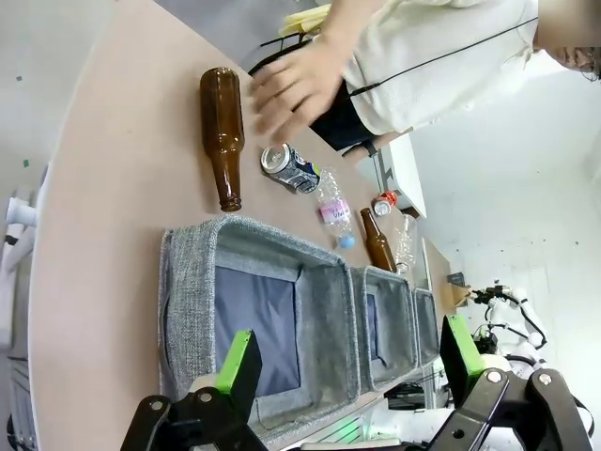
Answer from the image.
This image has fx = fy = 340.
1. Tell me the width of the patterned can at x=283, y=163 in the real world. Answer in a sentence.
The patterned can at x=283, y=163 is approximately 5.2 cm in width.
2. What distance is the patterned can at x=283, y=163 from the camera at? Answer in a sentence.
The camera is separated from the patterned can at x=283, y=163 by 49.7 cm.
